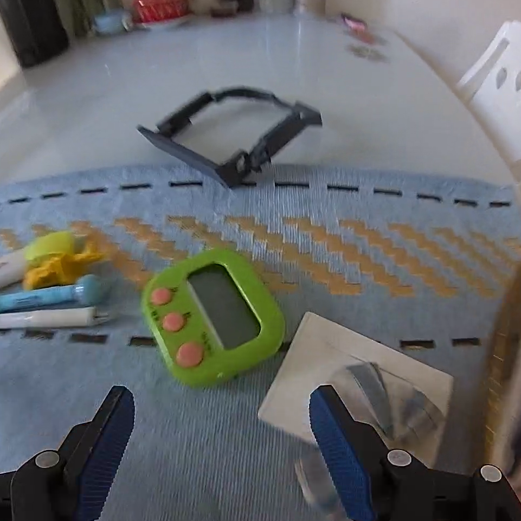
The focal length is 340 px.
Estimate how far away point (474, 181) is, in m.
0.23
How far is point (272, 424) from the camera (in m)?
0.16
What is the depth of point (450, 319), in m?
0.18
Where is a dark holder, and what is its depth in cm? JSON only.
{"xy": [241, 165], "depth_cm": 22.4}
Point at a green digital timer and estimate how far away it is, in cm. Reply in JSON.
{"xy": [214, 319], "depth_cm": 17.2}
